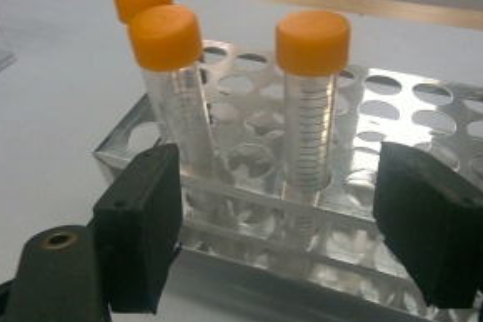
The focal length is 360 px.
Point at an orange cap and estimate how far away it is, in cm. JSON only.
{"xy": [313, 32], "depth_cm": 9.6}
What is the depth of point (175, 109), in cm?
12.5
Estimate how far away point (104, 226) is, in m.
0.071
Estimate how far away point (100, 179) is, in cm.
23.8
